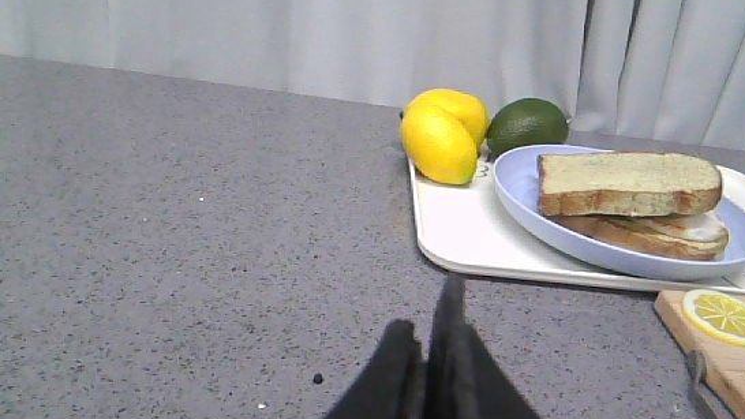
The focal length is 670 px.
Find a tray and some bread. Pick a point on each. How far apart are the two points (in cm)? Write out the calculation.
Tray: pixel (465, 231), depth ≈ 53.6 cm
Bread: pixel (580, 183), depth ≈ 52.4 cm
Gap across the image ≈ 9.7 cm
Depth gap = 53.6 - 52.4 = 1.2 cm
Straight-line distance = sqrt(gap across the image^2 + depth gap^2) = sqrt(9.7^2 + 1.2^2) = 9.8 cm
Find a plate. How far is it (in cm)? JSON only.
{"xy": [516, 179], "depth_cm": 60.9}
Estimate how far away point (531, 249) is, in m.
0.527
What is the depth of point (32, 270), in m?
0.400
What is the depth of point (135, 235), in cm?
45.1
